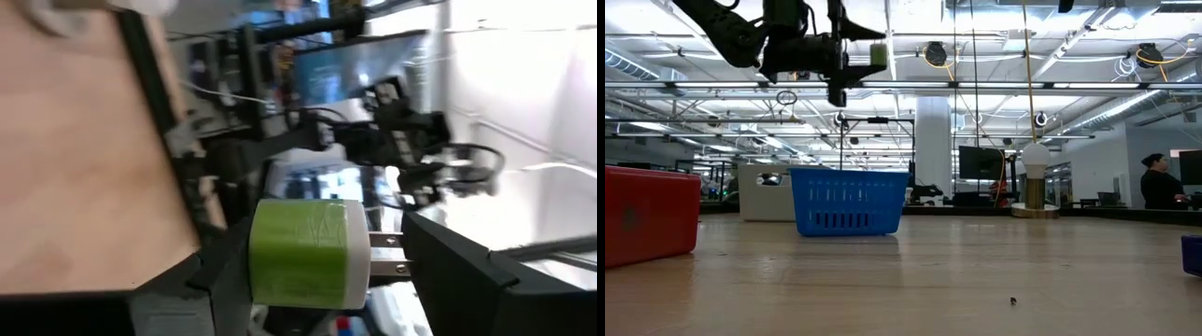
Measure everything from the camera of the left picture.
**Question:** Need the left-right offset of the green-and-white plug adapter located at (308, 252) wrt the fingertips. Tell me briefly.
**Answer:** Best guess: 0.8 centimetres left.

**Question:** Guess how far the green-and-white plug adapter located at (308, 252) is from the lens. Tell me briefly.
**Answer:** Depth: 8.3 centimetres.

